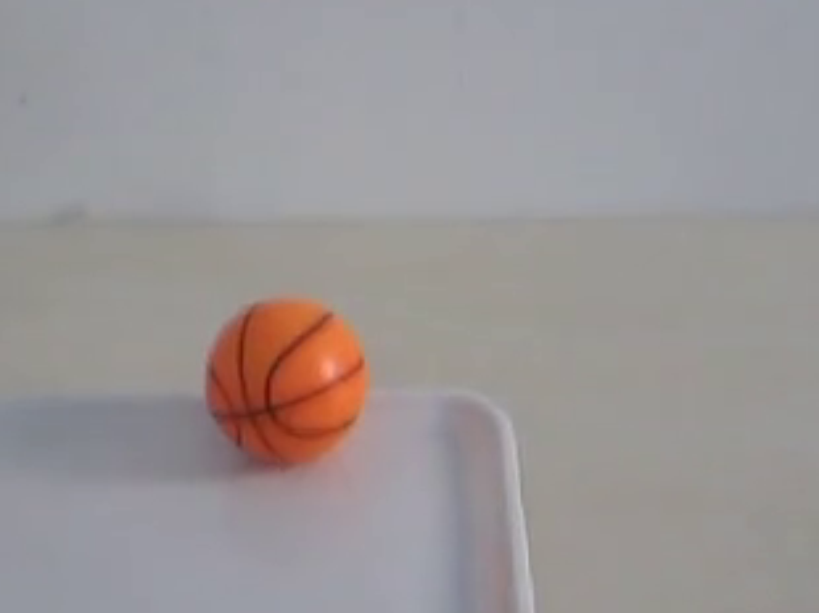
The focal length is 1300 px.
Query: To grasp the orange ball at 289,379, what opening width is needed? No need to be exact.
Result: Approximately 6 centimeters
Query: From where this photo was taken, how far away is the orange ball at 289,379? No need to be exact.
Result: Approximately 46 centimeters
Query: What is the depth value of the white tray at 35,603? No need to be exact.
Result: Approximately 43 centimeters
